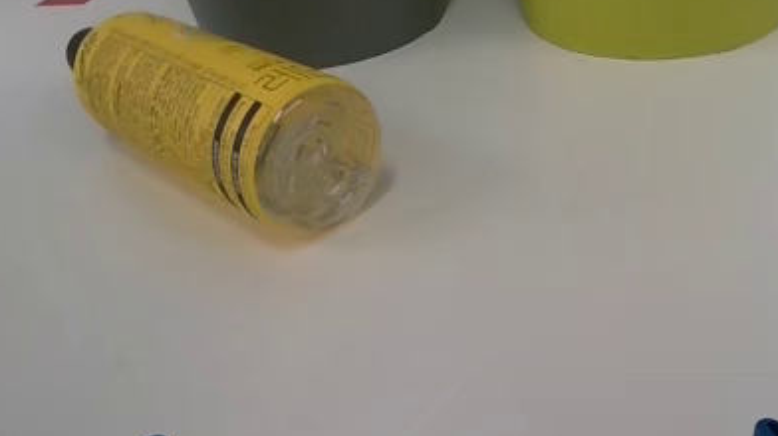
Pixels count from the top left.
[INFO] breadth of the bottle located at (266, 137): 6 centimeters
